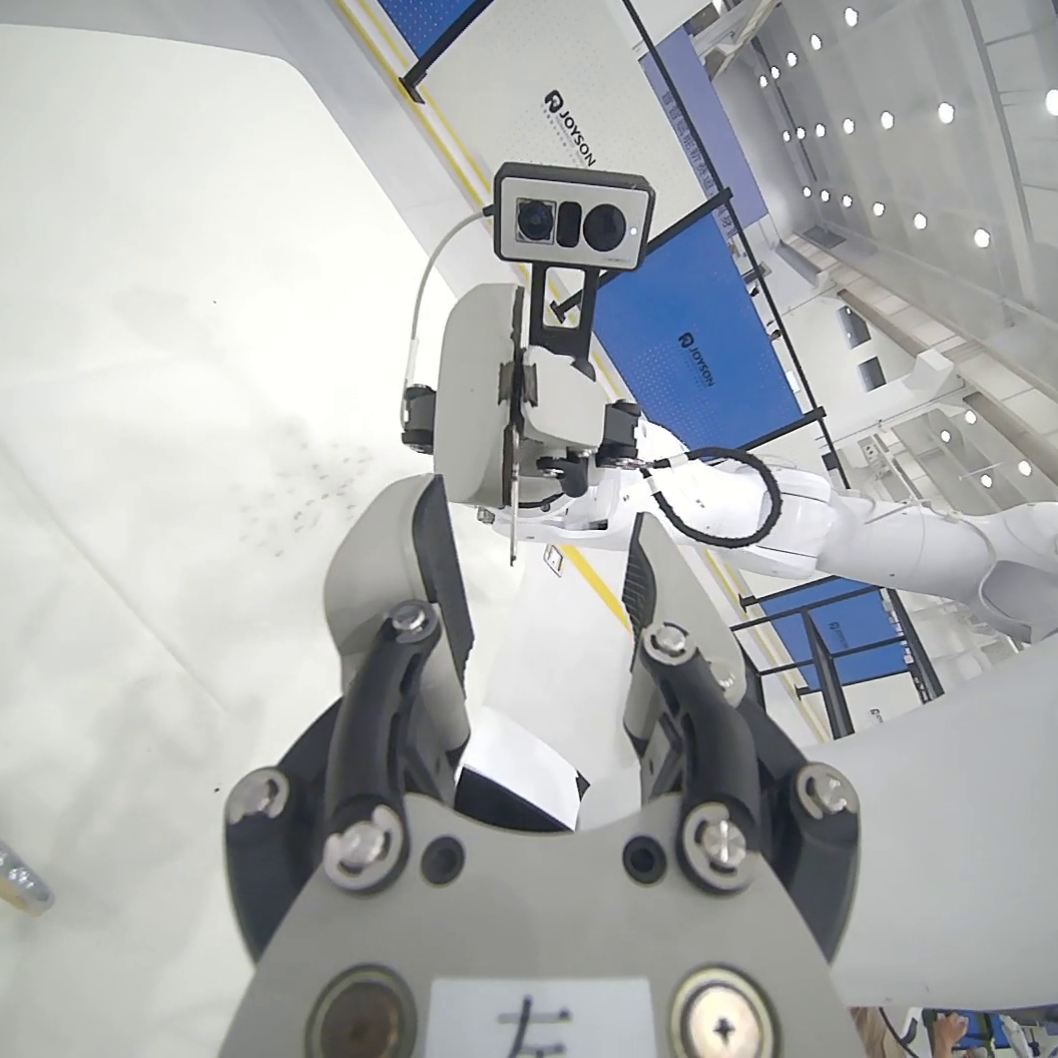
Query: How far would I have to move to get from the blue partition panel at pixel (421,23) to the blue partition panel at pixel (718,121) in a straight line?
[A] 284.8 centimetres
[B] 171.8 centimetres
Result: [A] 284.8 centimetres
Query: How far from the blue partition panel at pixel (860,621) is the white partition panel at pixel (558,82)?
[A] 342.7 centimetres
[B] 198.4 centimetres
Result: [A] 342.7 centimetres
